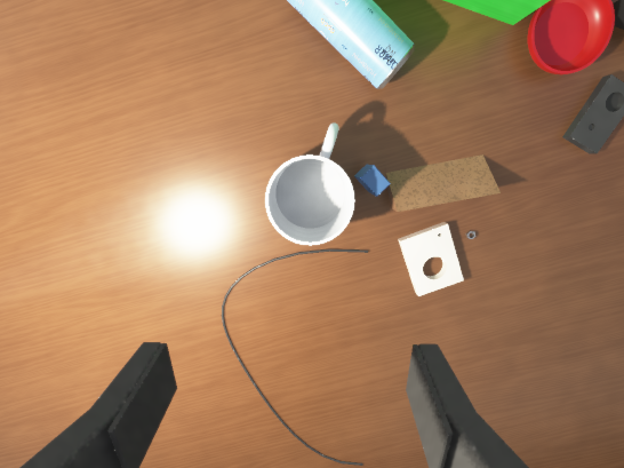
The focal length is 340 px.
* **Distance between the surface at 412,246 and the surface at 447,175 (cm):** 9
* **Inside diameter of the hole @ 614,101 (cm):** 2
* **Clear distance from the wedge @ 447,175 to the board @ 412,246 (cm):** 3
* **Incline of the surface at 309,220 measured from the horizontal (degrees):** 0
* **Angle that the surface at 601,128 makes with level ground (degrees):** 0
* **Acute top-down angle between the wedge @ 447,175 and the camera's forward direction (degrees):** 80
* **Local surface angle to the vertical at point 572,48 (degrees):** 90
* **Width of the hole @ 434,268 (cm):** 3
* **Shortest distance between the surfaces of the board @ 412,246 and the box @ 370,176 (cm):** 7
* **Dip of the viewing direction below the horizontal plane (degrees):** 78
